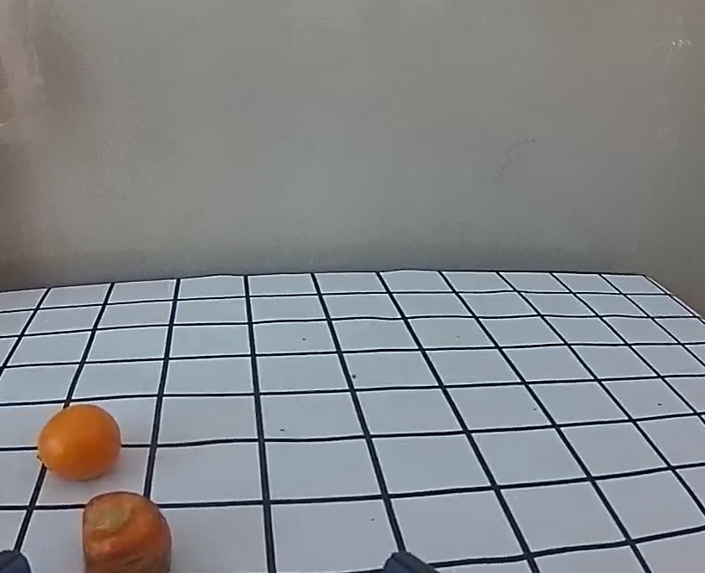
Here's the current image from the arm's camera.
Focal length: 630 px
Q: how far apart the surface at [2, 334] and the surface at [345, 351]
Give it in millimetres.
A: About 209 millimetres.
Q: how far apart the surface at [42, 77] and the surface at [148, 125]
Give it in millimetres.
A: About 85 millimetres.
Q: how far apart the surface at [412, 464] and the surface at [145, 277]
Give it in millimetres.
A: About 283 millimetres.
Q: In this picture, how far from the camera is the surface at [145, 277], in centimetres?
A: Around 46.5 centimetres.
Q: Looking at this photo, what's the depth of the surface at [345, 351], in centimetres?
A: Roughly 35.3 centimetres from the viewpoint.
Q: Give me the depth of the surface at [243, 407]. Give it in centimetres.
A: The depth is 29.7 centimetres.
